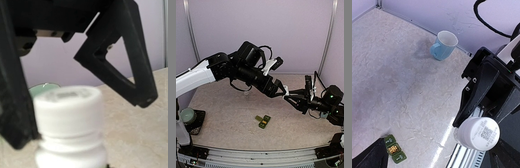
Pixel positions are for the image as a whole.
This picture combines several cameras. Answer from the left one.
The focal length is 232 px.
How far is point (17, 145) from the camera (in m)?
0.083
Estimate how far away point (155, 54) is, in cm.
95.2
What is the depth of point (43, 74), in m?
0.831
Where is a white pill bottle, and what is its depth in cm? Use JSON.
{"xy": [67, 152], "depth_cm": 7.3}
